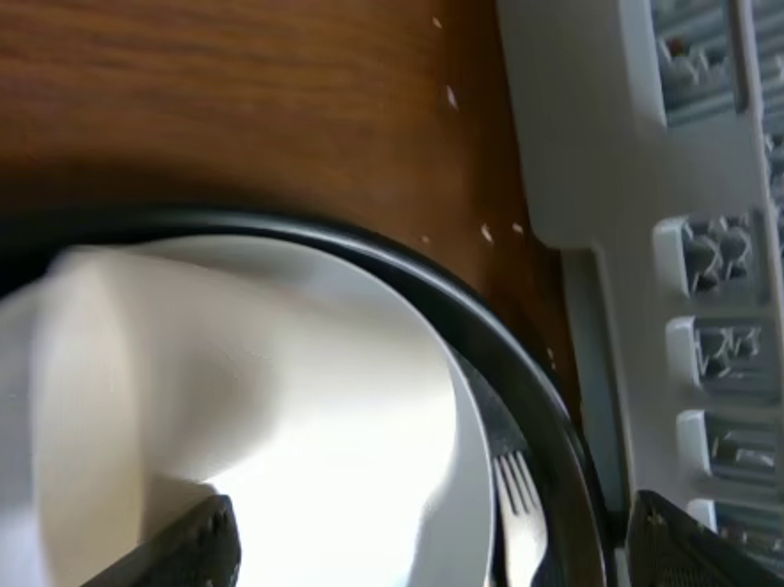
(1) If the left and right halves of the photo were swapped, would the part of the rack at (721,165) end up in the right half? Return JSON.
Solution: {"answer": "no"}
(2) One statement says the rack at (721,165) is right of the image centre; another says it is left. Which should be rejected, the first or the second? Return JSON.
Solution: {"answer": "the second"}
